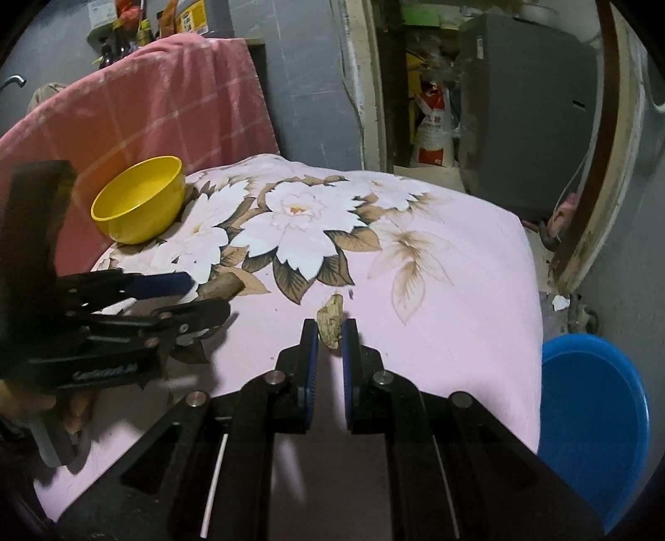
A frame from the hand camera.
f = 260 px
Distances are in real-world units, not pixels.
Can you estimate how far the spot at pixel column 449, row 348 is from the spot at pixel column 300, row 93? approx. 0.620 meters
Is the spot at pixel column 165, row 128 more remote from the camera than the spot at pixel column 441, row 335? yes
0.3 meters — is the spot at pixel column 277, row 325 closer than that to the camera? yes
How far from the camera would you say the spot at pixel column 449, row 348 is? approx. 0.114 meters
